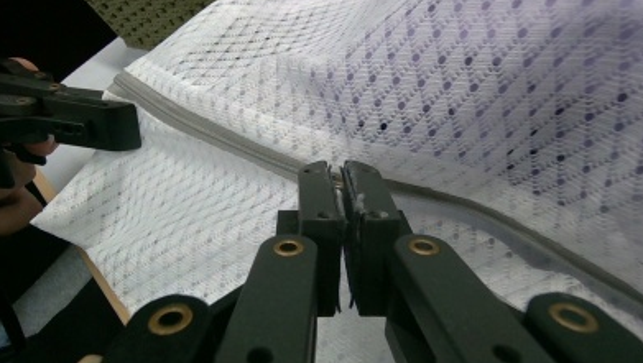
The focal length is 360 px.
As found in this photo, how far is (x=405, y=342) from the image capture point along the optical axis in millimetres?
71

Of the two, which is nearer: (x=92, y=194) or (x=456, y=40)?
(x=456, y=40)

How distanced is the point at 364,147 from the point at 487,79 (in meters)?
0.05

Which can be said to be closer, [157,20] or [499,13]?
[499,13]

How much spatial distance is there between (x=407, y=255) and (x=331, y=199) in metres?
0.03

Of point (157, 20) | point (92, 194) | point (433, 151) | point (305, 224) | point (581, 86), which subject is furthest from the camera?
point (157, 20)

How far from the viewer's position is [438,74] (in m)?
0.13

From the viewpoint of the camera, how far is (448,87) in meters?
0.13

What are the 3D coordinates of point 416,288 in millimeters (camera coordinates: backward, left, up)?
(-62, -16, -18)

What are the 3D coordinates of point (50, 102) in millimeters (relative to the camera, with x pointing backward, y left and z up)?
(-162, 126, 37)

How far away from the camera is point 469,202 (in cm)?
13.4

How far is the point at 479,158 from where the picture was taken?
0.13m

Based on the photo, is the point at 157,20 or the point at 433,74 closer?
the point at 433,74

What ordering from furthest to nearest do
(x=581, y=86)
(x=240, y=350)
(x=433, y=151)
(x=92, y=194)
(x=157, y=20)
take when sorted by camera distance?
(x=157, y=20), (x=92, y=194), (x=433, y=151), (x=581, y=86), (x=240, y=350)

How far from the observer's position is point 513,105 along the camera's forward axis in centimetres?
12.2

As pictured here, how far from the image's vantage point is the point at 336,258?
8.2 cm

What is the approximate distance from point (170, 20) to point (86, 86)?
0.17 metres

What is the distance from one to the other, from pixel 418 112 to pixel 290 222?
73mm

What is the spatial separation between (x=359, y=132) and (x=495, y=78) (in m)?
0.05

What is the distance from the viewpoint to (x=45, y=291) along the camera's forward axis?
108.5 centimetres

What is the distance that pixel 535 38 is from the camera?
0.11 metres

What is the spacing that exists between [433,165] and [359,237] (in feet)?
0.23

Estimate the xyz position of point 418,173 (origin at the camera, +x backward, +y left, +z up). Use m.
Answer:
(-0.138, -0.037, 0.003)
